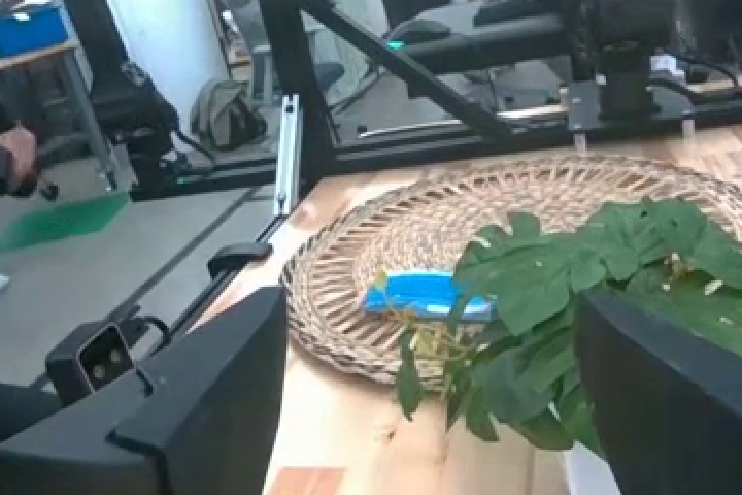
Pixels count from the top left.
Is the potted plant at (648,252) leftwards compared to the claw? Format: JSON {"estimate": false}
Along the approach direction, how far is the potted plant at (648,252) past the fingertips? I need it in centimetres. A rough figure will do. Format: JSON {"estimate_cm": 12}
